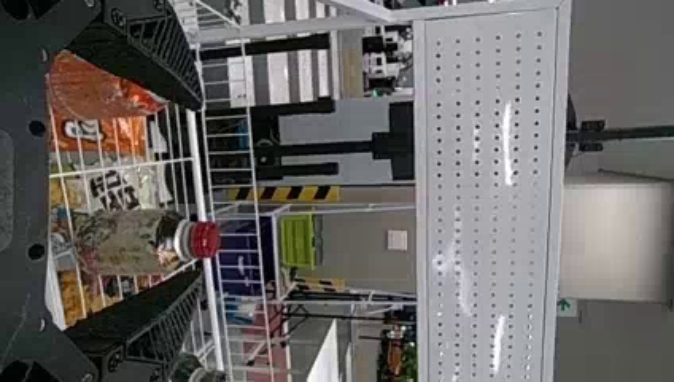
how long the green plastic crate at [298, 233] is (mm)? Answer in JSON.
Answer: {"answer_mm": 291}
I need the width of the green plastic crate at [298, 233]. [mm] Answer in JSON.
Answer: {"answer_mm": 194}
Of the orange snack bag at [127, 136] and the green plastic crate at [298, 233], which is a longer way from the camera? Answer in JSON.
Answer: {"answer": "green plastic crate"}
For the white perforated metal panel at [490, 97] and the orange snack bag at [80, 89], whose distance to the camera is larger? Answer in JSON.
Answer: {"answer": "white perforated metal panel"}
